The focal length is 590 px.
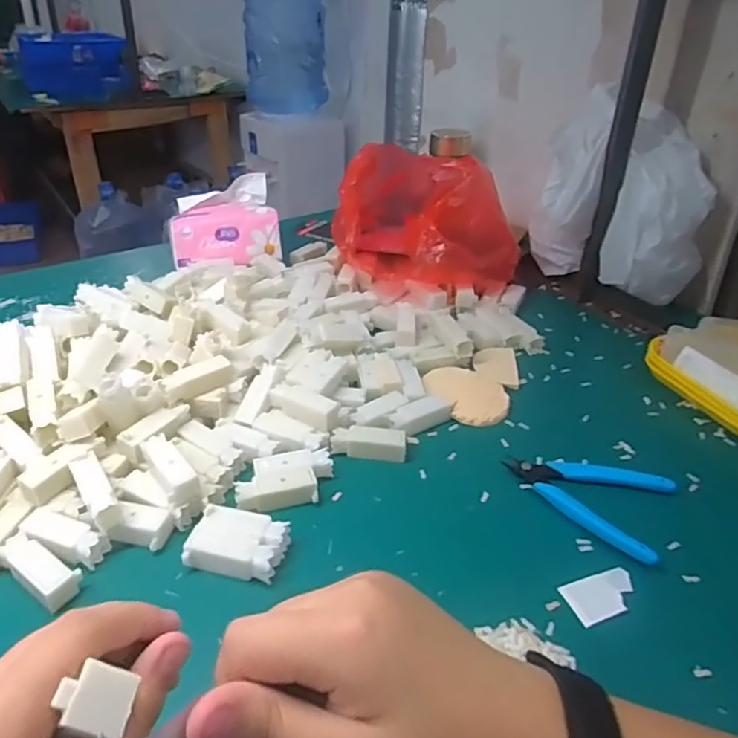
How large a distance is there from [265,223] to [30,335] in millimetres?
343

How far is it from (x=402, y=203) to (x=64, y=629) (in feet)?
2.304

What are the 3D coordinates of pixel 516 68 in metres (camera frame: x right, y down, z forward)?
(0.214, -0.438, 0.826)

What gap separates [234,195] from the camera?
0.777m

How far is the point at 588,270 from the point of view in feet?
2.399

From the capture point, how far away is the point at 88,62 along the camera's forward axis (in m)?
2.108

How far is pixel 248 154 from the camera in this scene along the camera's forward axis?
69.41 inches

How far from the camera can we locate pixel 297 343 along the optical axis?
1.880 ft

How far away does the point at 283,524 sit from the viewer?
1.377ft

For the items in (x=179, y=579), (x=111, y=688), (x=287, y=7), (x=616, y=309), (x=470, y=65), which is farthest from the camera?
(x=287, y=7)

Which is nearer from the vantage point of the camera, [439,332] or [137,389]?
[137,389]

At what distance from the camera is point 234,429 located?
0.498 meters

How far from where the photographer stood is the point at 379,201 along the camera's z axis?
2.706 ft

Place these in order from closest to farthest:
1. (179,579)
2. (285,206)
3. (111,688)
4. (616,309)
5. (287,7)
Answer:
1. (111,688)
2. (179,579)
3. (616,309)
4. (287,7)
5. (285,206)

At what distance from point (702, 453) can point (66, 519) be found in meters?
0.497

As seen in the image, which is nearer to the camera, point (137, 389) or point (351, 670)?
point (351, 670)

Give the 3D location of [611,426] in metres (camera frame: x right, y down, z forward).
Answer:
(0.212, 0.048, 0.543)

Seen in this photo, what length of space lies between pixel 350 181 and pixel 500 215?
18.8 cm

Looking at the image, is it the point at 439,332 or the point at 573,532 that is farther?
the point at 439,332

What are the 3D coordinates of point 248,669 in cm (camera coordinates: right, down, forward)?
(-4.3, 10.5, 22.2)

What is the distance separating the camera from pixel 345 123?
174.3 cm

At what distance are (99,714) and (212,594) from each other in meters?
0.194

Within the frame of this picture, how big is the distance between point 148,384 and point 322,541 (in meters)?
0.191
